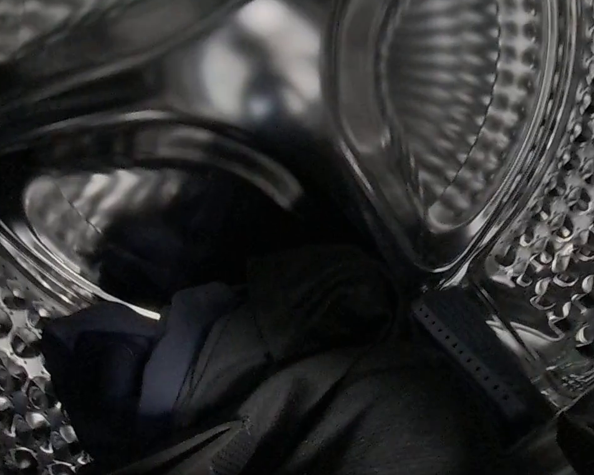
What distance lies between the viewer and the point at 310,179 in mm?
226

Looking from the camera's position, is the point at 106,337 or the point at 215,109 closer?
the point at 215,109

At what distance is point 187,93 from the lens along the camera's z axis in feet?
0.616

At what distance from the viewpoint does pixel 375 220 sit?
248mm

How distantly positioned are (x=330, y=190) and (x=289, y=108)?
0.065m

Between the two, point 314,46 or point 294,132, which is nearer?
point 314,46

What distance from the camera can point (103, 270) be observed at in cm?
27.7

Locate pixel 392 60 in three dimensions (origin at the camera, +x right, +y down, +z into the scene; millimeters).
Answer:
(52, -108, 178)

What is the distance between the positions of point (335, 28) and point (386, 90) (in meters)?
0.050

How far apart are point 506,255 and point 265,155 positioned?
0.234m

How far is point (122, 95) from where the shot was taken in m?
0.187

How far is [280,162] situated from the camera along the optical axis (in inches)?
8.51

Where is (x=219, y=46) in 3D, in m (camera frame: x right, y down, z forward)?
(-0.048, -0.104, 0.171)

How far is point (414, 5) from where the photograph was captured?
164 millimetres

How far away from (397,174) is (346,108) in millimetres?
66

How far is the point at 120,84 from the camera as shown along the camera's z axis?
182 millimetres

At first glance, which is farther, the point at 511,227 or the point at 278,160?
the point at 511,227
